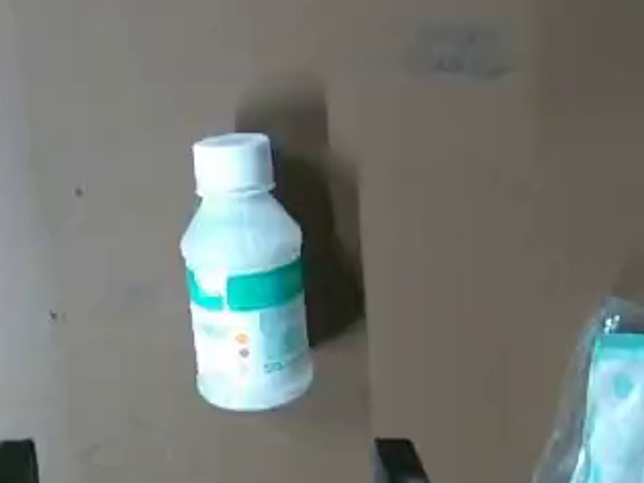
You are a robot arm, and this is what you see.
Along its longest axis, the bottle at <240, 244> measures 10.3 cm.
The camera's distance to the bottle at <240, 244> comes out to 28.5 cm.
From the image, the width of the bottle at <240, 244> is estimated at 4.1 cm.
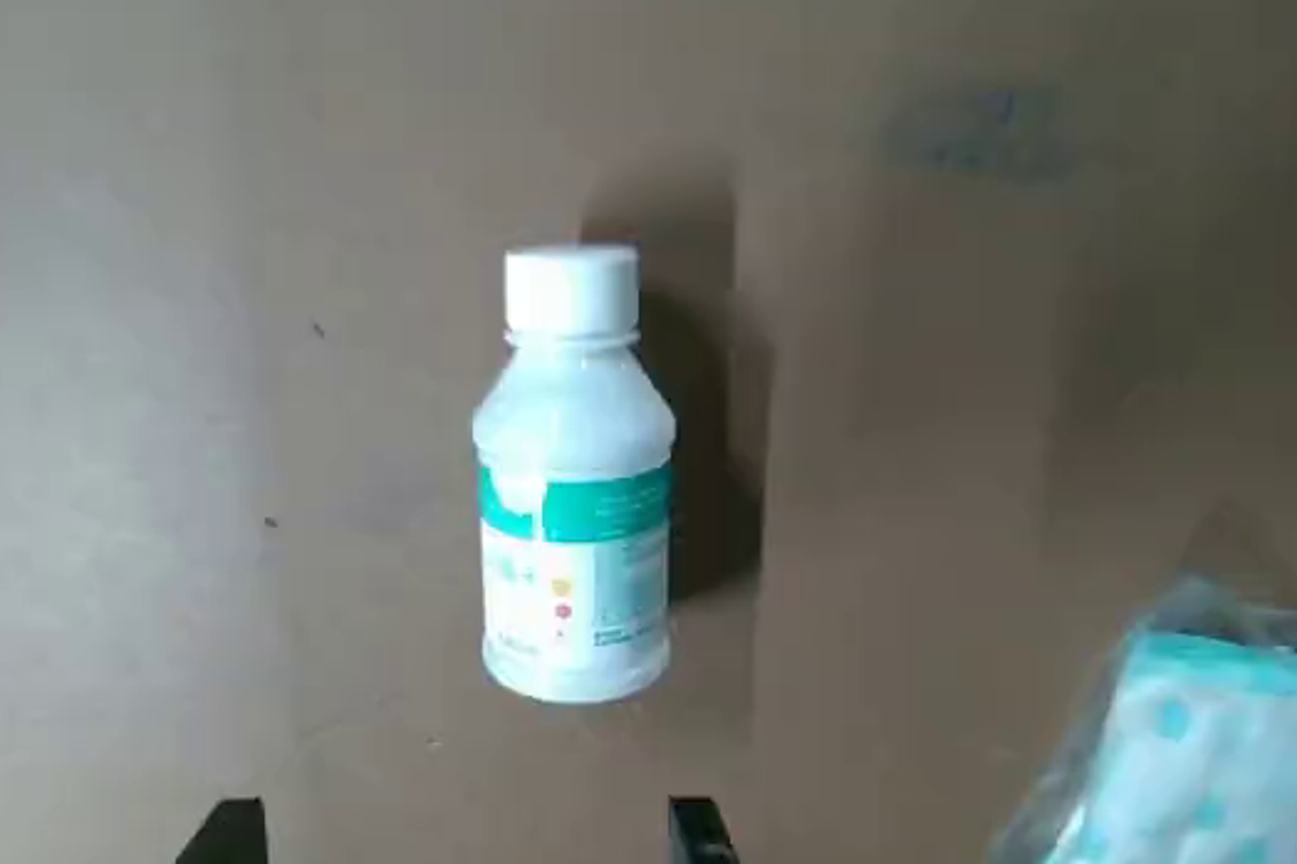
The camera's distance to the bottle at <575, 427> comes out to 20.2 cm.
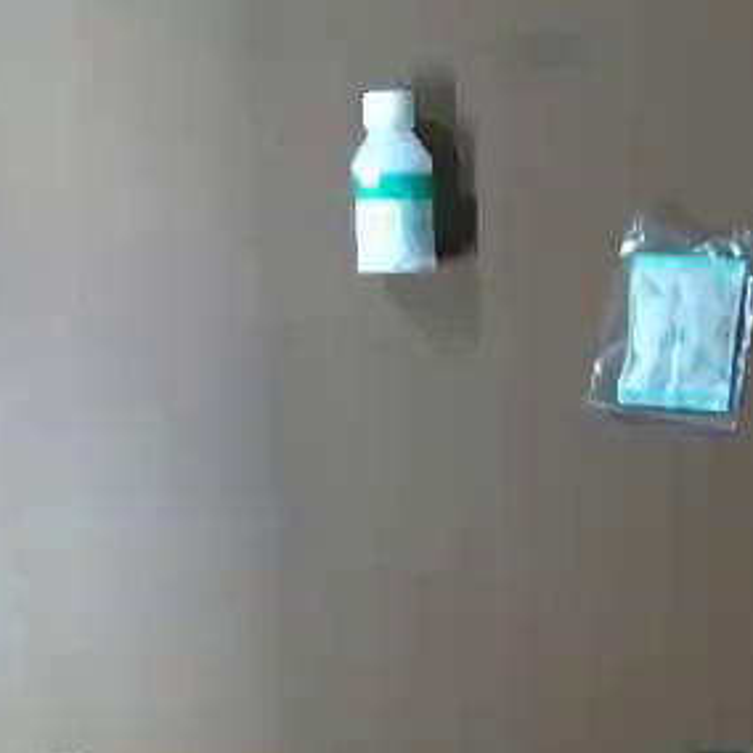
The camera's distance to the bottle at <391, 163> comes out to 56.0 cm.
